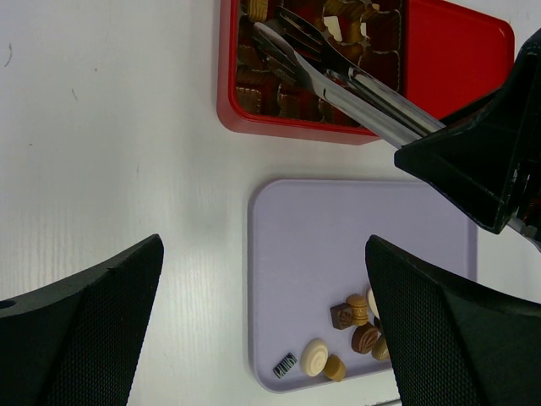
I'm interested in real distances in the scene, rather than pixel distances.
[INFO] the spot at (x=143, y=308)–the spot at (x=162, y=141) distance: 21.5 centimeters
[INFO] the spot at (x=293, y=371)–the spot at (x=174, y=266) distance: 17.2 centimeters
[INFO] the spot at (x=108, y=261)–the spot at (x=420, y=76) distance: 42.2 centimeters
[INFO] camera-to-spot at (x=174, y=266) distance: 31.4 centimeters
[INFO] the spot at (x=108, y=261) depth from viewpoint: 11.2 centimeters
